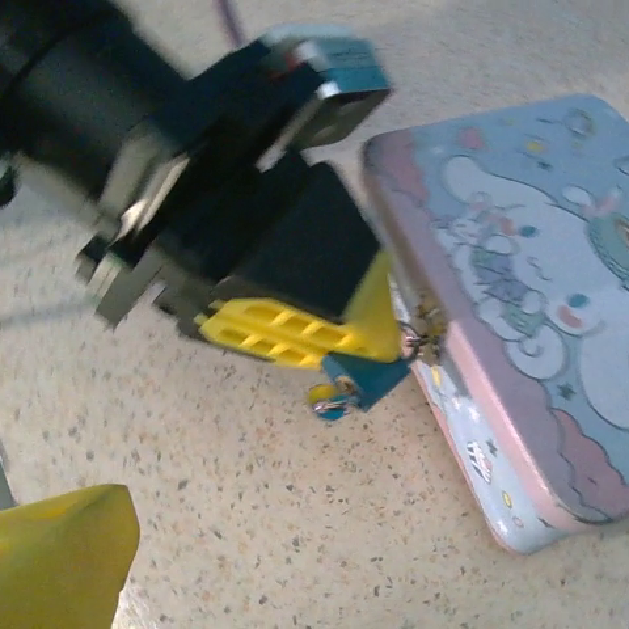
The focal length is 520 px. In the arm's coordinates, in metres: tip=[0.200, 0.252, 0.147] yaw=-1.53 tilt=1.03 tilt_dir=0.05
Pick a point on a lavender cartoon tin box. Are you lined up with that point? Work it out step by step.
Lavender cartoon tin box: at (617, 359)
Spot straight below the gripper: (394, 586)
Offset right in the image ~ 0.078 m
Offset up in the image ~ 0.062 m
Image right, in the arm's axes = (cos(yaw), sin(yaw)) = (cos(-1.53), sin(-1.53)) = (0.041, -0.999)
Image up, in the arm's axes = (-sin(yaw), cos(yaw)) = (0.999, 0.041)
Move = offset right * image right + offset up * image up = 0.078 * (0.041, -0.999) + 0.062 * (0.999, 0.041) = (0.065, -0.075) m
Goal = tip + move = (0.200, 0.252) + (0.065, -0.075) = (0.265, 0.177) m
Length of the move = sqrt(0.065**2 + (-0.075)**2) = 0.099 m
Lined up (within 0.02 m)? 0.099 >= 0.02, so no
